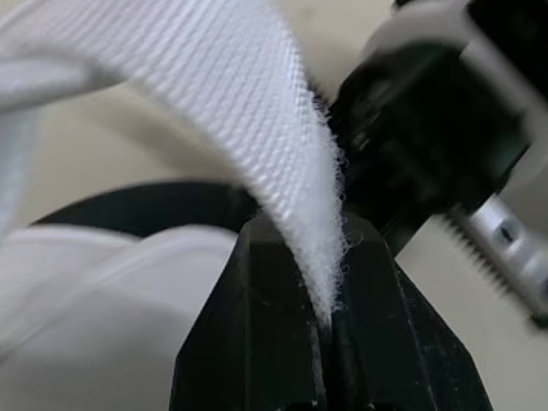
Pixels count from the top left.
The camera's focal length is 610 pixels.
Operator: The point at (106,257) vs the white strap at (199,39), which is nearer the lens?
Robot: The white strap at (199,39)
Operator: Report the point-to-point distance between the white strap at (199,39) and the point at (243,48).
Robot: Around 0.5 cm
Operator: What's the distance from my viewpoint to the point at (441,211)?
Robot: Around 16.1 cm
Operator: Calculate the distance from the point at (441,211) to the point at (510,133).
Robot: Around 2.7 cm
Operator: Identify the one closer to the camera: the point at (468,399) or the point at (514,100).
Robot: The point at (468,399)
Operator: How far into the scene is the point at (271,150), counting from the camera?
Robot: Around 6.3 cm
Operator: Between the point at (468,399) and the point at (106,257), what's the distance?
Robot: Around 9.0 cm
